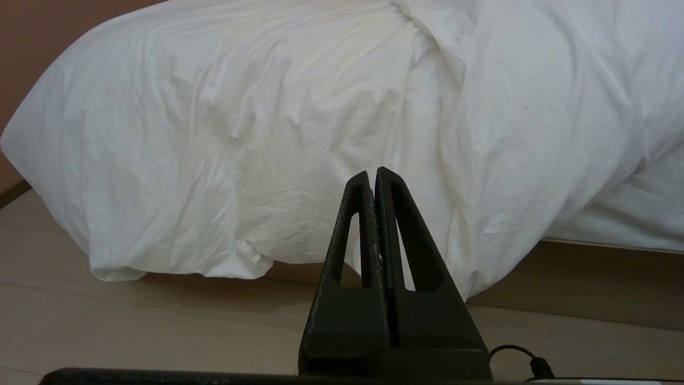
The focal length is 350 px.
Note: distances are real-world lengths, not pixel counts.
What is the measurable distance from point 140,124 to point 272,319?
0.511 m

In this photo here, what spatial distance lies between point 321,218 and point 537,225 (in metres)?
0.291

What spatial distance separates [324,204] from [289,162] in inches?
3.08

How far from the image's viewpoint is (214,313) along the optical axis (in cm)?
84.7

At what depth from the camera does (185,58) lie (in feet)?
1.892

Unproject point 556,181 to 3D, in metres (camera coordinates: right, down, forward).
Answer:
(0.262, -0.014, 0.421)

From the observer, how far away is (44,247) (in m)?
1.049

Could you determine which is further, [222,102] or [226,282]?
[226,282]

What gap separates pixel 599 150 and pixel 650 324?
60.9 cm

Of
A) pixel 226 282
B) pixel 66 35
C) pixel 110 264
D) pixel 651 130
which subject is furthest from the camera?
pixel 66 35

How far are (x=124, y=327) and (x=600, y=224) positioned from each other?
1024 mm

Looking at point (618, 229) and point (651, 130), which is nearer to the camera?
point (651, 130)

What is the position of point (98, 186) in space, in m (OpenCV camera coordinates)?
(-0.437, -0.011, 0.621)

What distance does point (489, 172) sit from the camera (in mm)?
430

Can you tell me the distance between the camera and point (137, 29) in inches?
25.18

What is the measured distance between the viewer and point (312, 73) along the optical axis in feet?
1.672

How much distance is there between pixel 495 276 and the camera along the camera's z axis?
0.471 meters

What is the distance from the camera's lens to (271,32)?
586 millimetres

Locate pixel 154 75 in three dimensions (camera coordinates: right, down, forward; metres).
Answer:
(-0.315, -0.198, 0.584)

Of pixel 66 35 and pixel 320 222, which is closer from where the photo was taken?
pixel 320 222

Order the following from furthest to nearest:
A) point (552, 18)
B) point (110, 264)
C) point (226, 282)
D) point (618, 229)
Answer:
point (226, 282), point (110, 264), point (618, 229), point (552, 18)

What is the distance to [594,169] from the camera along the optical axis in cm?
41.7
